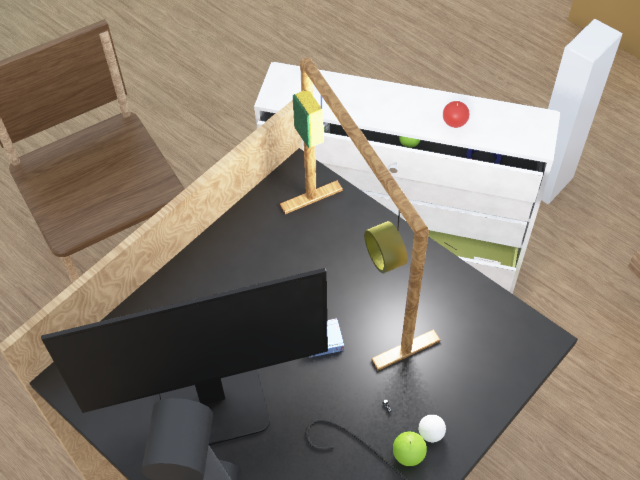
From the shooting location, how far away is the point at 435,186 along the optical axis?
2.766 meters

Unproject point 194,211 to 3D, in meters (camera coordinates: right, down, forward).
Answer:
(-0.296, -0.067, 2.198)

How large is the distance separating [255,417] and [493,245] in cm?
135.2

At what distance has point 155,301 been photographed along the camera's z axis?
7.135 ft

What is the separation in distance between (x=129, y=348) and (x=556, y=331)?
97.2 centimetres

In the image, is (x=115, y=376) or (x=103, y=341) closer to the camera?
(x=103, y=341)

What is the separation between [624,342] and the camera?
305.9 cm

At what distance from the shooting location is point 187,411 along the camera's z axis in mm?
1563

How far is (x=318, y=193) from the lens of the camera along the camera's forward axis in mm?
2328

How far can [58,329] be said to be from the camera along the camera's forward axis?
2.034 metres

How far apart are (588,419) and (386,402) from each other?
115.5cm

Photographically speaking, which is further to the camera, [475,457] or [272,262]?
[272,262]

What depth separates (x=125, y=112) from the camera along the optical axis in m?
3.010

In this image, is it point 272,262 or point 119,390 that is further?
point 272,262

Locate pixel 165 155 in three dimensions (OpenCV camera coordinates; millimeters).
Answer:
(-585, -320, 3530)

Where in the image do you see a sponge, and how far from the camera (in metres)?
(308, 118), 1.962 metres

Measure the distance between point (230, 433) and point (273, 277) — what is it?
1.320ft

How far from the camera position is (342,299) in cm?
217.0
